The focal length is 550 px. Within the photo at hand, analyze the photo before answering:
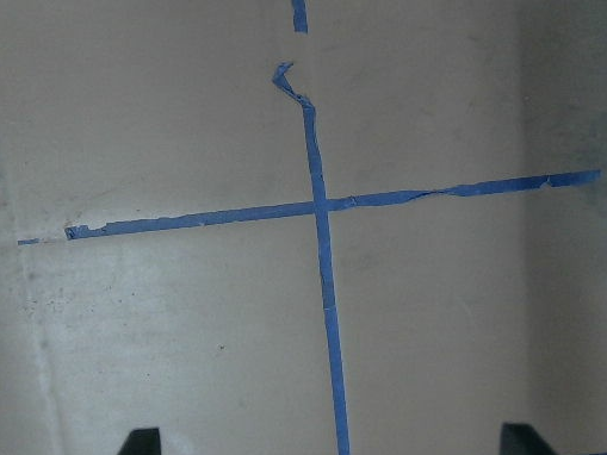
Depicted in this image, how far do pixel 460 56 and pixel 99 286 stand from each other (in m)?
0.343

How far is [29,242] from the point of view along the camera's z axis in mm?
450

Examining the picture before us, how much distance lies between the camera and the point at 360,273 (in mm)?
452

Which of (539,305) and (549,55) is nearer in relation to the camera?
(549,55)

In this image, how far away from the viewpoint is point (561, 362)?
46.2cm

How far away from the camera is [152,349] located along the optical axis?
1.519 feet

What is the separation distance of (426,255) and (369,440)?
16.8cm

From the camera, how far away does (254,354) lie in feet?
1.519

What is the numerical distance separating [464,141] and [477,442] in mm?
256

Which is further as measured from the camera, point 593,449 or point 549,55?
point 593,449

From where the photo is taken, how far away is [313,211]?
0.445m

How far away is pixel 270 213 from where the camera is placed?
1.462 ft

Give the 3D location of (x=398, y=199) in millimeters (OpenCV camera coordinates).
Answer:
(76, -22, 443)

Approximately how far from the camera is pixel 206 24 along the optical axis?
1.389ft

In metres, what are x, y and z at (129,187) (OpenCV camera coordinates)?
(-0.141, -0.032, 0.443)

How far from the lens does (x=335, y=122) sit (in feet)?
1.425

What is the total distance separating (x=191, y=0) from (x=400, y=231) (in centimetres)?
24.2

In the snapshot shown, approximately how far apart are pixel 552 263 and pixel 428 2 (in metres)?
0.228

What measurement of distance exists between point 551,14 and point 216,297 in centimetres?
34.1

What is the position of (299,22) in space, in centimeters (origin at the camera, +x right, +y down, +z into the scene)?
(-0.3, -15.7, 42.3)

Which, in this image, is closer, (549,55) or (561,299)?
(549,55)
